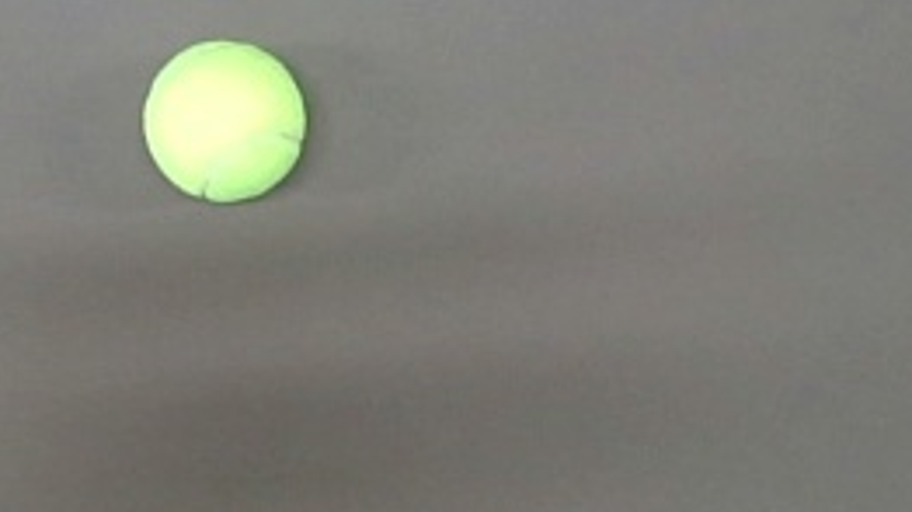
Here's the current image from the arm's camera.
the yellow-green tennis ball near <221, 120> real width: 6.5 centimetres.
